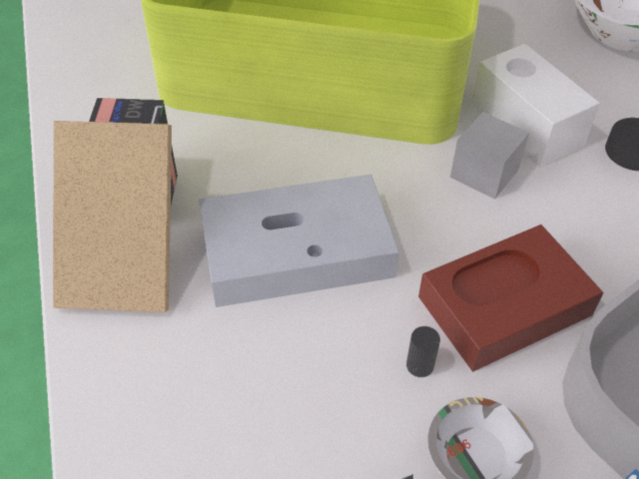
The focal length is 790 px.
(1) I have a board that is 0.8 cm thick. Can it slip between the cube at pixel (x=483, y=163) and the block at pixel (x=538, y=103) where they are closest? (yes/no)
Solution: Yes.
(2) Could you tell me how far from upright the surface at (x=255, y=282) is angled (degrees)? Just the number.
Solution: 0
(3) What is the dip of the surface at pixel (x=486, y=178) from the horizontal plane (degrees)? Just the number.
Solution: 90
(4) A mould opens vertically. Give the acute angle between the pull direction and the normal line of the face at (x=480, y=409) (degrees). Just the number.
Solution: 68
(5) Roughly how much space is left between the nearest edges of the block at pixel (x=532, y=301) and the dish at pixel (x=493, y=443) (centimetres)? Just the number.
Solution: 2.6
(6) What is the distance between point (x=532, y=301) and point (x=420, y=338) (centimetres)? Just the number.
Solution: 7.4
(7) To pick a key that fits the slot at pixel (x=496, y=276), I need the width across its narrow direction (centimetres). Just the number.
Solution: 3.0
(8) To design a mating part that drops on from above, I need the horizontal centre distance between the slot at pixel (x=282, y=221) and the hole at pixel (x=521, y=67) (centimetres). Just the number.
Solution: 21.7
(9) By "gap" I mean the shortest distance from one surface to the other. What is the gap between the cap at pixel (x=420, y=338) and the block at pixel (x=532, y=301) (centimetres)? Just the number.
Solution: 1.7
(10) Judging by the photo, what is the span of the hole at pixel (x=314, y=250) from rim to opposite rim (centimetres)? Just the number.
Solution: 1.0
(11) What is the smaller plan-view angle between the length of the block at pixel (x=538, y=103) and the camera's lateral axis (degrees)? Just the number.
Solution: 59
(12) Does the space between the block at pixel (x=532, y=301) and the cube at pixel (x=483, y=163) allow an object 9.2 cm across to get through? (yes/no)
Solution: No.
